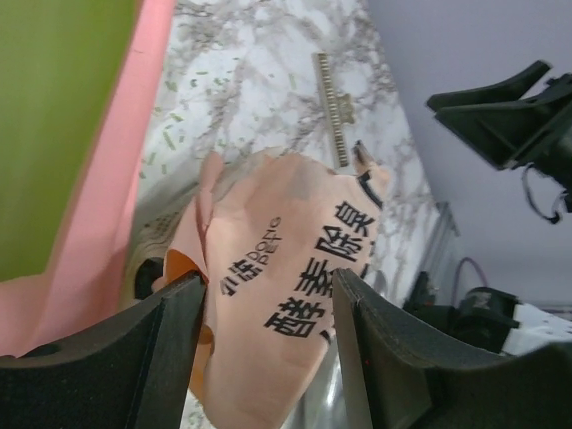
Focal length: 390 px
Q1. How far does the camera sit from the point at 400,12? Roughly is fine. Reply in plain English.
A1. By my estimate, the point at 400,12 is 0.66 metres from the camera.

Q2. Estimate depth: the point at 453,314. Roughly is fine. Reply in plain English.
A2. In this image, the depth of the point at 453,314 is roughly 0.59 metres.

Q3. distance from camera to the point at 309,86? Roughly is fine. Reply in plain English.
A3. Measured from the camera, the point at 309,86 is 0.48 metres away.

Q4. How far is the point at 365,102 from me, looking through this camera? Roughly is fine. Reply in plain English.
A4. The point at 365,102 has a depth from the camera of 0.60 metres.

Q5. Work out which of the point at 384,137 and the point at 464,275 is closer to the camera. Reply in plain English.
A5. Measured from the camera, the closer of the point at 384,137 and the point at 464,275 is the point at 384,137.

